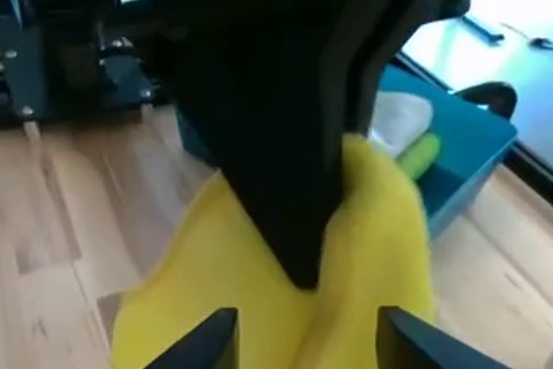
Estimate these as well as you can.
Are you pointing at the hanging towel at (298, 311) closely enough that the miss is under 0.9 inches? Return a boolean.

True

